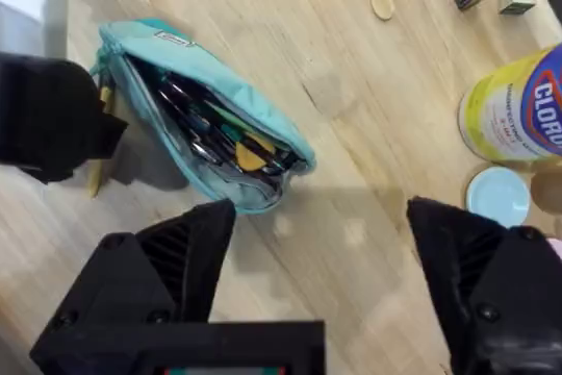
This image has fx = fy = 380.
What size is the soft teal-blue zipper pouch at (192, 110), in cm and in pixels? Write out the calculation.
True span ≈ 21.8 cm
Opposite edges: (99, 28), (284, 190)
Span in pixels = sqrt((284 - 99)^2 + (190 - 28)^2) = 246 px
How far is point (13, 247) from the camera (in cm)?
39.4
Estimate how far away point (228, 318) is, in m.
0.427
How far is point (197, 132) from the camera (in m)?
0.385
